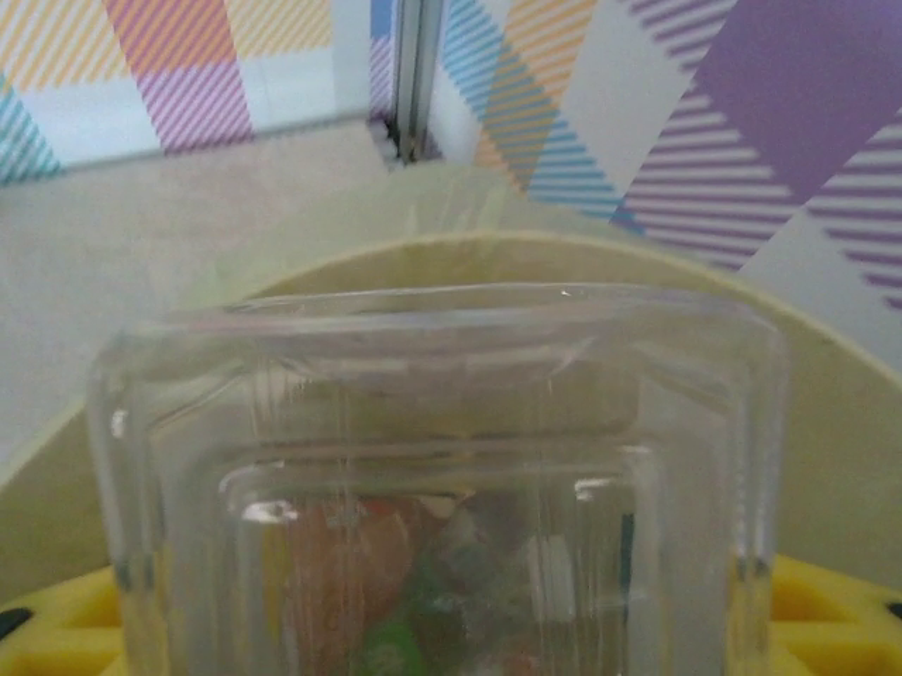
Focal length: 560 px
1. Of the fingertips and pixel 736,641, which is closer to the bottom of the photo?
pixel 736,641
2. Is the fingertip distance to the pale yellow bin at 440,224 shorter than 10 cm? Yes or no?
yes
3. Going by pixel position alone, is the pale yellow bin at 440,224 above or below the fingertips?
above
